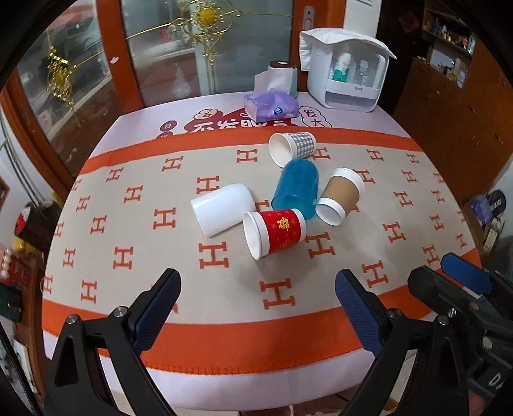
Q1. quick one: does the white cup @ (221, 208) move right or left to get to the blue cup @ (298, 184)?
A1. right

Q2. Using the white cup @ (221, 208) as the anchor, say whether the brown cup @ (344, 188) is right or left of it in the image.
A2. right

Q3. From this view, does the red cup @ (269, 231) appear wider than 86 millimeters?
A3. no

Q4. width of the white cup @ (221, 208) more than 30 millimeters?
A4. yes

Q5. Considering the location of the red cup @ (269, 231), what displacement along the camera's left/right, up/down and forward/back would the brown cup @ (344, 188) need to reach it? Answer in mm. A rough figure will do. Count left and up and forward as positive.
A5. (130, -67, -43)

